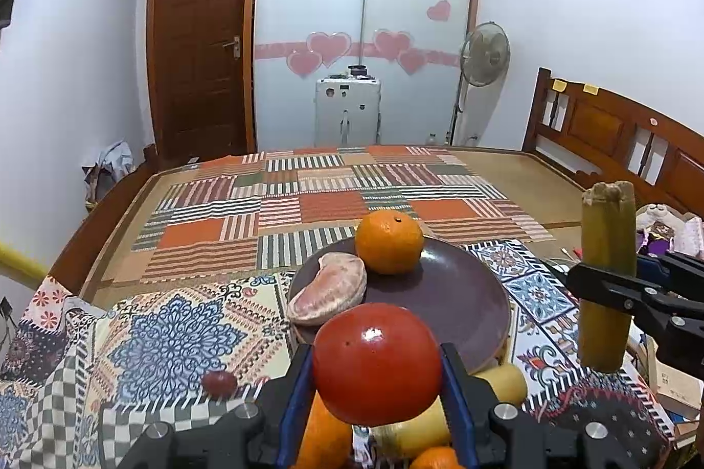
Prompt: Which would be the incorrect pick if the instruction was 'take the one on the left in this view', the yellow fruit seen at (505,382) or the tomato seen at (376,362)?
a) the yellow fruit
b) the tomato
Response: a

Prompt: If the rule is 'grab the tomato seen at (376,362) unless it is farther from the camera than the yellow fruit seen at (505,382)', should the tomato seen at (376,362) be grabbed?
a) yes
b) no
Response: a

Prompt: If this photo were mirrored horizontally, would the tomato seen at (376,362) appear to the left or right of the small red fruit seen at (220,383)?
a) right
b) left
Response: b

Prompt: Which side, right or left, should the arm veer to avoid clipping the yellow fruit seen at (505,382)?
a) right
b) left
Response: b

